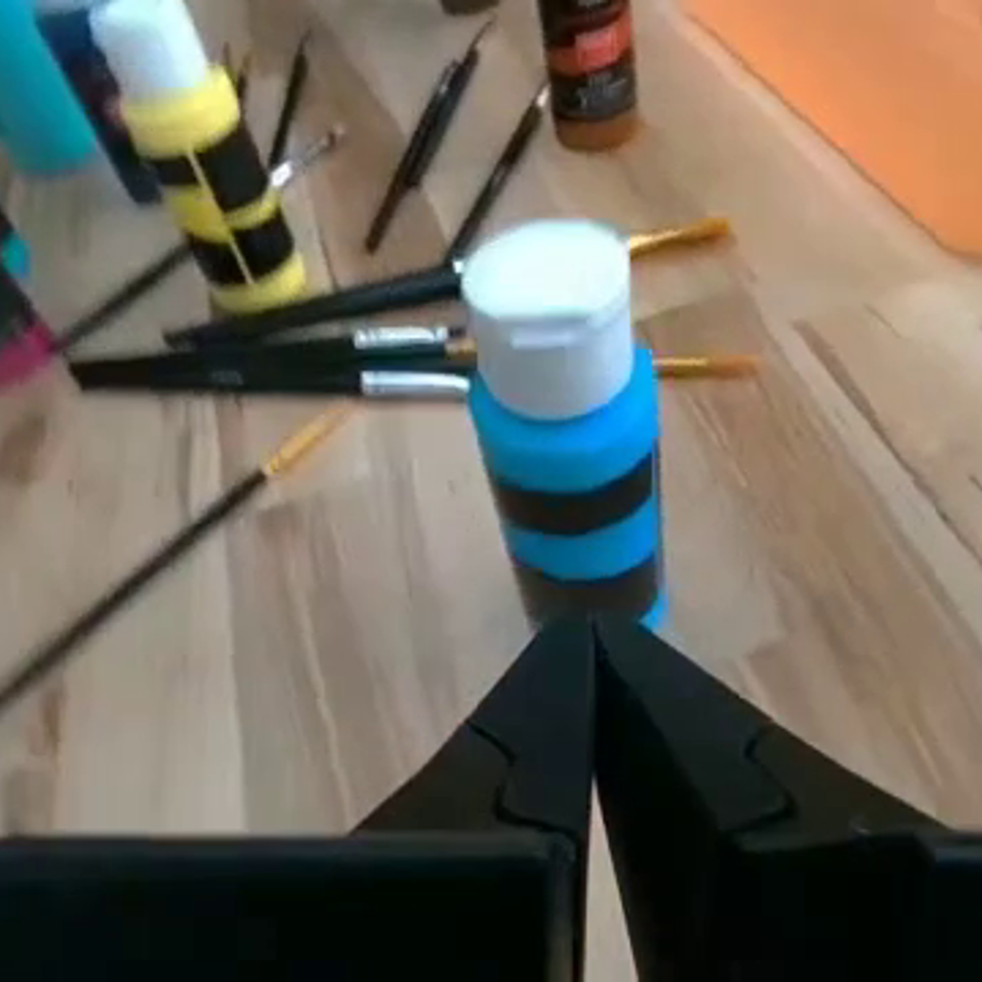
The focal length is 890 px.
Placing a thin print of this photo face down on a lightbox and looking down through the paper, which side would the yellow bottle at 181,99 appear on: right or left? right
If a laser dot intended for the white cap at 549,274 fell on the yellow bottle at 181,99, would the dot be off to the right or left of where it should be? left
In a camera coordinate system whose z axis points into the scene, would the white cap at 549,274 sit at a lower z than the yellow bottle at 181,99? yes
